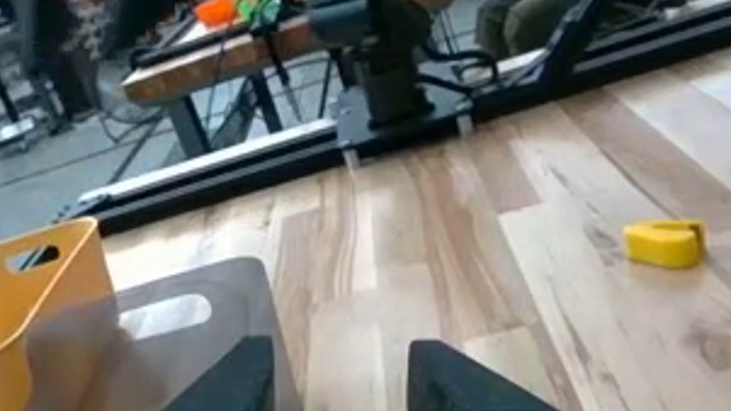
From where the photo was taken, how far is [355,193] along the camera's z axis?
691 millimetres

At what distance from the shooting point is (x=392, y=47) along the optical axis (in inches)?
28.47

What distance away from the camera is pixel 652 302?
417 millimetres

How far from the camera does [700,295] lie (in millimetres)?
411

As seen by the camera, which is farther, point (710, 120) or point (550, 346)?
point (710, 120)

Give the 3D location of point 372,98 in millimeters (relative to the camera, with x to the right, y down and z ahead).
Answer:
(4, -100, 754)

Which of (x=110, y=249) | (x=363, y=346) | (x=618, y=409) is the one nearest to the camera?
(x=618, y=409)

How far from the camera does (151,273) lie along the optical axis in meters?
0.662

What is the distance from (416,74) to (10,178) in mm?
4603

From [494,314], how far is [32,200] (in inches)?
162.54

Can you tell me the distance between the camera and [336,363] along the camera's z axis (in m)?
0.449

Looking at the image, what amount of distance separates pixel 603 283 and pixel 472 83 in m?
0.386

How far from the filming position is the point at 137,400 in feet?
1.535

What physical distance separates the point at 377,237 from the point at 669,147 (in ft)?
0.702

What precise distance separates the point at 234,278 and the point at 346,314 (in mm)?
109

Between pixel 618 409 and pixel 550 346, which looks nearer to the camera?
pixel 618 409

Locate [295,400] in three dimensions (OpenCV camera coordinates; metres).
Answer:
(-0.039, 0.106, 0.422)

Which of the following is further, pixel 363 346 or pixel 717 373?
pixel 363 346

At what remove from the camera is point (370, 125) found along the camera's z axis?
0.770 meters

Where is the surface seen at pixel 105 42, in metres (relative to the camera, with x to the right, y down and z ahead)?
(-0.153, -0.095, 0.453)

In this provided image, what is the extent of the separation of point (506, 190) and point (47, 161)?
4.718m

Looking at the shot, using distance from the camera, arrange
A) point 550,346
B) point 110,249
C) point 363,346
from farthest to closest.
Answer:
1. point 110,249
2. point 363,346
3. point 550,346

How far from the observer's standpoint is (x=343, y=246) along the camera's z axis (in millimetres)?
594
